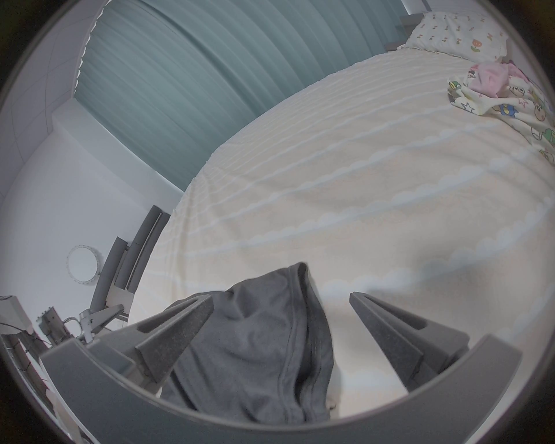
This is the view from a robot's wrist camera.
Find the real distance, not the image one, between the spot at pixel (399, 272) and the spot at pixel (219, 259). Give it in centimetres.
Estimated: 26.2 centimeters.

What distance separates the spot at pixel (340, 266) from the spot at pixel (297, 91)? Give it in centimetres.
About 142.5 centimeters apart.

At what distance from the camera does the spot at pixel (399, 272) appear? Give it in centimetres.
9.9 centimeters, roughly.

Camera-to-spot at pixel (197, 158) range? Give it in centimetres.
Somewhere near 163.8 centimeters.

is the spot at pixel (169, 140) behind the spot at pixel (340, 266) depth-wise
yes

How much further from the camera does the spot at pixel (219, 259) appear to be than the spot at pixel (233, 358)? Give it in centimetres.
About 13.5 centimeters further away.

